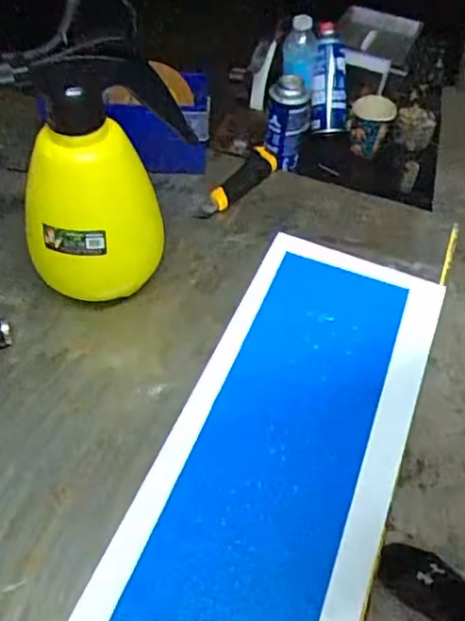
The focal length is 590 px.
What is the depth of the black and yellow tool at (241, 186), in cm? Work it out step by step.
Edge pixels: (195, 216), (272, 153)
Actual span across the line of sight ≈ 13.2 cm
Apparent span = sqrt((272 - 195)^2 + (216 - 153)^2) = 99 px
Depth = focal length * actual span / apparent span = 590 * 13.2 / 99 = 78.7 cm
